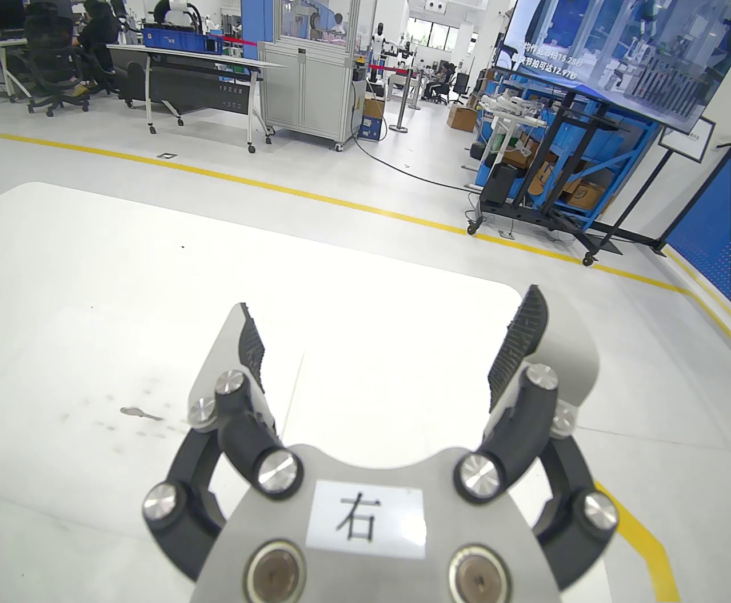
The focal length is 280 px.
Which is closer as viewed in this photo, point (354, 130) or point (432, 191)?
point (432, 191)

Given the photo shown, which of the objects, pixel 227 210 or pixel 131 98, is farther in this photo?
pixel 131 98

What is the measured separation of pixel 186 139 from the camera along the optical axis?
2.590 metres

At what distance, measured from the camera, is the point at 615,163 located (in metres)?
2.123

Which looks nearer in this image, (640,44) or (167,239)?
(167,239)

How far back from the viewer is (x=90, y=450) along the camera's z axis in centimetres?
23.2

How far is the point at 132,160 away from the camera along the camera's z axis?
2.140 meters

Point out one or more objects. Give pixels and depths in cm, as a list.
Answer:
- key [139,413]: 26.1 cm

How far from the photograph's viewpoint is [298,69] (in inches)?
100.73

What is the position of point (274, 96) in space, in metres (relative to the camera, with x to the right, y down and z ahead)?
(-0.974, -2.196, 2.745)

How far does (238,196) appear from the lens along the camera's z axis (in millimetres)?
1982

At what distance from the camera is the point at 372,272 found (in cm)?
46.6

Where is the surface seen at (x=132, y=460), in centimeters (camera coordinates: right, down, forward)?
(-20.8, 14.3, 23.5)

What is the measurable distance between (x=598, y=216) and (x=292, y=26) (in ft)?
11.712

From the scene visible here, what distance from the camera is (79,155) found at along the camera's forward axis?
82.44 inches

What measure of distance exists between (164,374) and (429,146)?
14.201 feet

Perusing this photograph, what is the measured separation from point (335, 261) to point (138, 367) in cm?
30.3

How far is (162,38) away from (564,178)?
3.606m
